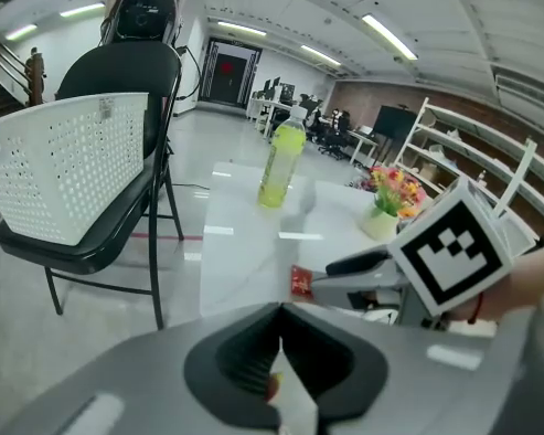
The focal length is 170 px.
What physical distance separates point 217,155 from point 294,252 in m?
1.822

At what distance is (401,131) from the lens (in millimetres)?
2803

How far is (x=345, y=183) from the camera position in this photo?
7.567 feet

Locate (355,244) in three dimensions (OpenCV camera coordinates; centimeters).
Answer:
(20.1, 6.5, 36.9)

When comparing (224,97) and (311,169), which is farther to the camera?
(224,97)

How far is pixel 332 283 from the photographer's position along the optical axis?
16.7 cm

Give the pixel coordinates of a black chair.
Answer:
(129, 82)

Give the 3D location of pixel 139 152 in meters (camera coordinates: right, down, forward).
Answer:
(-0.347, -0.170, 0.357)

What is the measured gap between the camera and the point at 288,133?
285 mm

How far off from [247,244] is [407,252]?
0.230 metres

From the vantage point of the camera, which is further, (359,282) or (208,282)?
(208,282)

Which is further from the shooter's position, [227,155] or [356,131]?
[356,131]

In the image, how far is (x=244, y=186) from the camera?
17.34 inches

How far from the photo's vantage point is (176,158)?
4.834 feet

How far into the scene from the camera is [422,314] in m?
0.085

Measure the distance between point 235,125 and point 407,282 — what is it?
14.092 feet

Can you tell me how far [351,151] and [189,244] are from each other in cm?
505.6

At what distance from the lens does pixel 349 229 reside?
1.366ft
